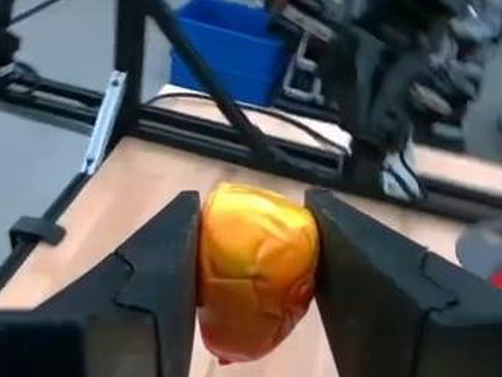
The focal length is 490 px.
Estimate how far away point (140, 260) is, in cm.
7.1
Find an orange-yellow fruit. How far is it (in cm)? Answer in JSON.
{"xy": [257, 228], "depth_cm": 9.1}
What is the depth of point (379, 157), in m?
0.685
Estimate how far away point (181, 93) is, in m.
0.887
